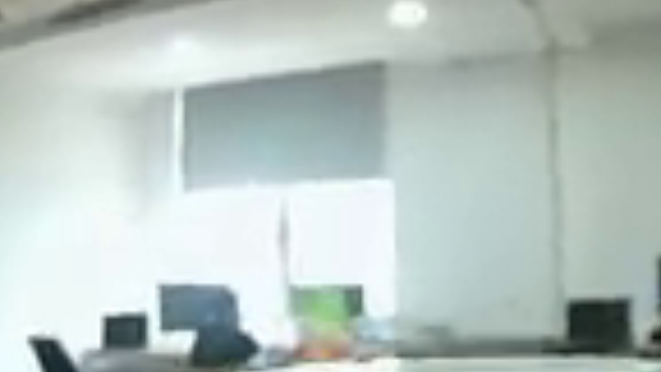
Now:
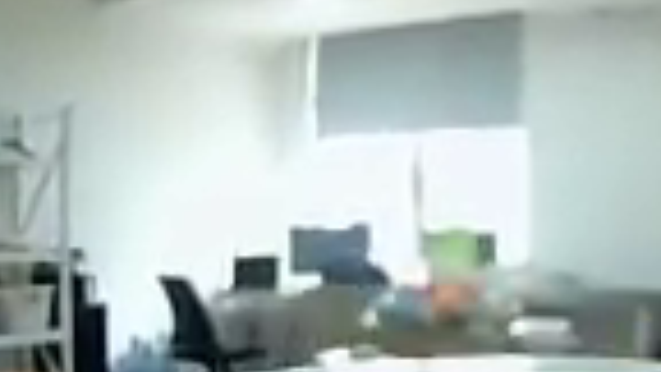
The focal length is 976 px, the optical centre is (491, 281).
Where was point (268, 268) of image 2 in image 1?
[137, 326]
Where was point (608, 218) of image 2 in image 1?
[475, 267]
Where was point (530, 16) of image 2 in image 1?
[392, 65]
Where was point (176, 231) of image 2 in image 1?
[43, 292]
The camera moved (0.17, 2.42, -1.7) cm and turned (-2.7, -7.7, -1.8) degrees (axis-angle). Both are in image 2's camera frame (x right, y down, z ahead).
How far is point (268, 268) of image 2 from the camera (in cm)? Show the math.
In image 1: (137, 326)
Lens distortion: too large to triangulate
Depth by eye ≈ 580.9 cm
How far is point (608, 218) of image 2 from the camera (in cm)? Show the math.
In image 1: (475, 267)
Lens distortion: small
Without the rotation = (475, 267) rotated by (2.7, 7.7, 1.8) degrees = (608, 222)
Disparity in y = 222 - 218 = 4 px, too small to triangulate
Depth by eye ≈ 532.8 cm
